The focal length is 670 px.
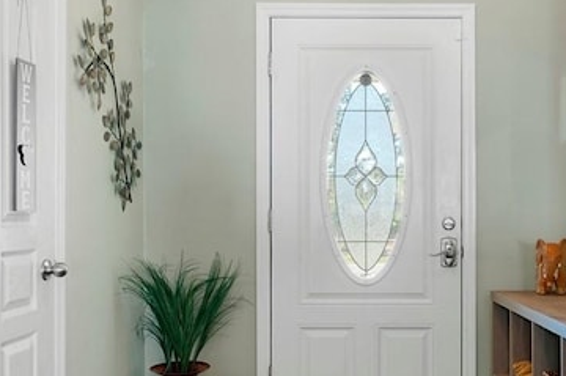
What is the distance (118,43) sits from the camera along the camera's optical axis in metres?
3.03

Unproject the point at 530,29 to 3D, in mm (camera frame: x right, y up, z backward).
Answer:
(1196, 769, -3161)

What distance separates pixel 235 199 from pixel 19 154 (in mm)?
1269

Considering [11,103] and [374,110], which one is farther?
[374,110]

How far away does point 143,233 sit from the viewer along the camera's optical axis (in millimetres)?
3282

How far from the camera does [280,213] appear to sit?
10.6 feet

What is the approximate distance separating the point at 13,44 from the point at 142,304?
1.44 m

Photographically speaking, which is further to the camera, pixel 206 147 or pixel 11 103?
pixel 206 147

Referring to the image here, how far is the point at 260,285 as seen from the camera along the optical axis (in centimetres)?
322

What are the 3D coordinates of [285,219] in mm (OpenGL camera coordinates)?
(14, -153, -3230)

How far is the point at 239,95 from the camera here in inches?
130

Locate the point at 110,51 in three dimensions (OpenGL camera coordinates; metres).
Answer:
(-0.70, 0.56, -2.89)

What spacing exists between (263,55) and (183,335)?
1.36 m

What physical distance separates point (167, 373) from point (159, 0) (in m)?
1.76

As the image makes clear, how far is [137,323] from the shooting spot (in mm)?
3135

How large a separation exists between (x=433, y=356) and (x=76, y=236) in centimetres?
170

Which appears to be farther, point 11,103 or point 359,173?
point 359,173

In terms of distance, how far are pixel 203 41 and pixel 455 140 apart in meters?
1.30

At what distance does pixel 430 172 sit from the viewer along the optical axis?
10.4ft

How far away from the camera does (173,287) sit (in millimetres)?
3244

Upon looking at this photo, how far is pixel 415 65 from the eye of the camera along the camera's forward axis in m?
3.20
